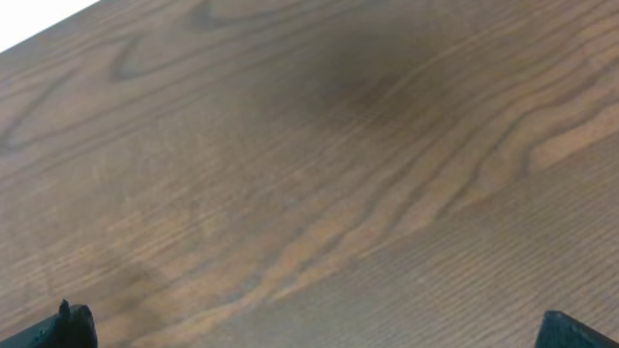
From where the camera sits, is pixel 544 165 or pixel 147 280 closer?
pixel 544 165

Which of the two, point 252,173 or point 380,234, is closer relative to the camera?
point 380,234

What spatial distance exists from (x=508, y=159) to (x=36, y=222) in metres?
0.404

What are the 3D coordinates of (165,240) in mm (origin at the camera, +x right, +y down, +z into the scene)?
(-120, 55, 369)

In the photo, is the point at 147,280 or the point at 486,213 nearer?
the point at 486,213

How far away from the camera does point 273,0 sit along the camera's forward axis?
1.377 ft

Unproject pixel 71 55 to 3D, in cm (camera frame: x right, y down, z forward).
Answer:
(-23.6, -11.7, 44.3)

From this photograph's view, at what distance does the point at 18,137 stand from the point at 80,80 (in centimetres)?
8.0

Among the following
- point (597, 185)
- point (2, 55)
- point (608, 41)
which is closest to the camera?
point (597, 185)

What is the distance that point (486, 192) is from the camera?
33.3 centimetres

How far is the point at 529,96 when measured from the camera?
349 millimetres

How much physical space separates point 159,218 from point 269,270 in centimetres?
10.6

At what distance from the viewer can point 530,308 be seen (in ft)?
0.999

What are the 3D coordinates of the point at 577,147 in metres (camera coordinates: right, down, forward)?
(0.202, -0.020, 0.331)

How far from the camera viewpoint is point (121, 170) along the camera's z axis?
1.300ft

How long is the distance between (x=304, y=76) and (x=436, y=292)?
20.9 cm

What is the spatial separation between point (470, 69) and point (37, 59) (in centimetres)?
41.6

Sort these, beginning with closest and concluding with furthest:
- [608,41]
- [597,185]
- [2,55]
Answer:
[597,185] → [608,41] → [2,55]

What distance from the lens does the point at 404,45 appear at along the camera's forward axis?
381 mm

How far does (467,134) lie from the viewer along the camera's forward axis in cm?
34.9

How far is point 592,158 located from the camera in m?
0.327

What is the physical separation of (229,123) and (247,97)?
28 mm

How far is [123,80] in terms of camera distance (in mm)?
424
